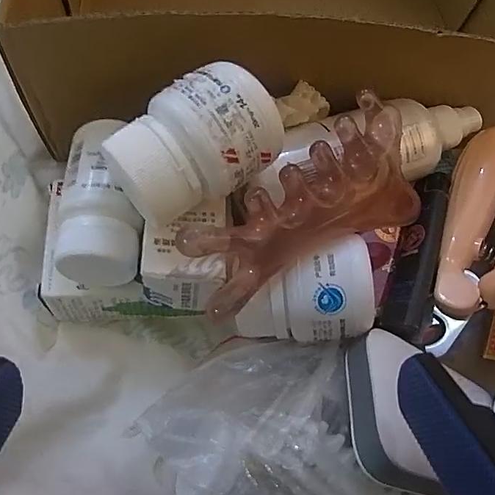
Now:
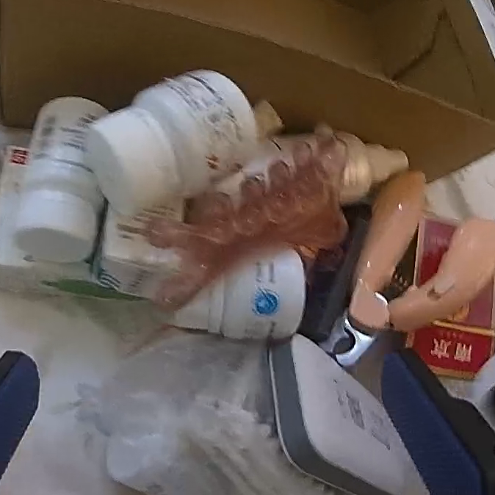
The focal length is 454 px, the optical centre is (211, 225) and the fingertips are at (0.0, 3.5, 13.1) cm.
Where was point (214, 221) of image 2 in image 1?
[256, 219]
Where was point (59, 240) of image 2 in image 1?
[96, 264]
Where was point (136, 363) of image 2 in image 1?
[193, 381]
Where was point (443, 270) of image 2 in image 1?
out of view
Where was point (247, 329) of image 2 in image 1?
[315, 330]
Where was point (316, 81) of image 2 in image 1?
[354, 49]
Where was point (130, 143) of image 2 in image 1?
[137, 153]
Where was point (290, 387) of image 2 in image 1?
[364, 390]
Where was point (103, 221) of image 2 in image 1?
[142, 238]
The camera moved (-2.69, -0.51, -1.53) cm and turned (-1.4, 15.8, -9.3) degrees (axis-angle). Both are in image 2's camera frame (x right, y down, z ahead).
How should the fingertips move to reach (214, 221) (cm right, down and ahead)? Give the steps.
Match in image 1: (256, 219)
Lens distortion: small
Without the rotation = (256, 219) rotated by (1.4, -15.8, 9.3) degrees = (132, 205)
Parallax in x = 132 - 214 = -82 px
Pixels from centre = 132 - 211 = -79 px
Depth = (focal length × move right - pixels from centre × move ahead) / parallax = (454 × (-2.69) - (-79) × (-1.53)) / (-82) = (-1221.26 - 120.87) / (-82) = -1342.13 / (-82) = 16.4 cm
Right of the camera = (x - centre x) × depth / focal length = (214 - 211) × 16.4 / 454 = 0.1 cm
Down from the camera = (y - centre y) × depth / focal length = (221 - 225) × 16.4 / 454 = -0.1 cm
Offset = (right, down, depth) - fingertips = (0.1, -0.1, 16.4) - (0.0, 3.5, 13.1) = (0.1, -3.6, 3.3) cm
Between the fingers? no
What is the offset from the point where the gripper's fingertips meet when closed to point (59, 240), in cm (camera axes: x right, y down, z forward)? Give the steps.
Match in image 1: (96, 264)
Lens distortion: small
Without the rotation = (96, 264) rotated by (1.4, -15.8, 9.3) degrees = (-55, 224)
Parallax in x = -55 - 59 = -114 px
Pixels from centre = -55 - 211 = -266 px
Depth = (focal length × move right - pixels from centre × move ahead) / parallax = (454 × (-2.69) - (-266) × (-1.53)) / (-114) = (-1221.26 - 406.98) / (-114) = -1628.24 / (-114) = 14.3 cm
Right of the camera ≈ -5.0 cm
Down from the camera ≈ 0.5 cm
Offset = (right, down, depth) - fingertips = (-5.0, 0.5, 14.3) - (0.0, 3.5, 13.1) = (-5.0, -3.0, 1.2) cm
Between the fingers? no
